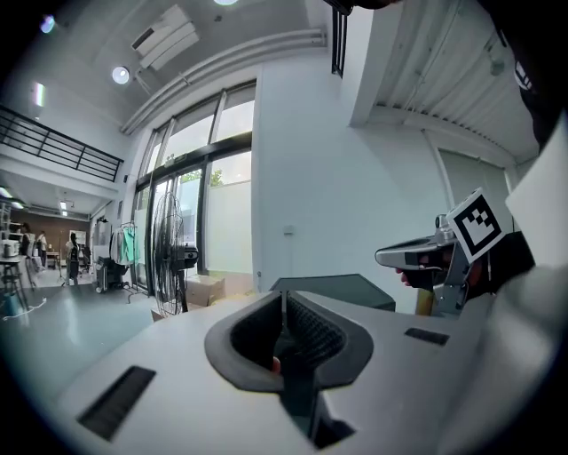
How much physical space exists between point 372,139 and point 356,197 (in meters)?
0.816

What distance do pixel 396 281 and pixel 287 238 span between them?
3.998ft

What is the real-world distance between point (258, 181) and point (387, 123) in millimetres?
1848

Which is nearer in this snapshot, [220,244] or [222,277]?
[222,277]

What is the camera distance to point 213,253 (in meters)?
1.826

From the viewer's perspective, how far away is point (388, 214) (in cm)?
117.2

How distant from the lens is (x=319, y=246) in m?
1.268

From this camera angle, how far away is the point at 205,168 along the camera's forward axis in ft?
6.459

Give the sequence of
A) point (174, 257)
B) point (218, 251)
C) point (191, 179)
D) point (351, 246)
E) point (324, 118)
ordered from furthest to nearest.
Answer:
point (191, 179)
point (218, 251)
point (324, 118)
point (351, 246)
point (174, 257)

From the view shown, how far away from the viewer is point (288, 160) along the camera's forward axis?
4.670ft

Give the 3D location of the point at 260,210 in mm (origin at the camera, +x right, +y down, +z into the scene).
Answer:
(-249, -174, 1417)

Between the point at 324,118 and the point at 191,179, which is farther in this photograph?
the point at 191,179

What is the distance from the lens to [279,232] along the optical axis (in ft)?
4.450

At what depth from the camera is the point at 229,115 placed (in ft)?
7.159

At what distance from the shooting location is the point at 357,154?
1.284 meters

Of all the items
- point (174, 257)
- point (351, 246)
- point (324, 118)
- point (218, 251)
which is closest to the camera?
point (174, 257)

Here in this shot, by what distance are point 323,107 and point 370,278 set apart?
2.172m

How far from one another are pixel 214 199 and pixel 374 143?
7.640 feet

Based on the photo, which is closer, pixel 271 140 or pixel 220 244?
pixel 271 140

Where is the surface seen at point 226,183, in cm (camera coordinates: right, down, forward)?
(-87.2, -65.8, 191.6)

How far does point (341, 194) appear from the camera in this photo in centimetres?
128.2

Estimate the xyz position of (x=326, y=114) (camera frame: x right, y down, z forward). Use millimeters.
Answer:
(552, -1462, 1404)

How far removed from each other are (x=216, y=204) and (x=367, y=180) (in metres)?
2.022
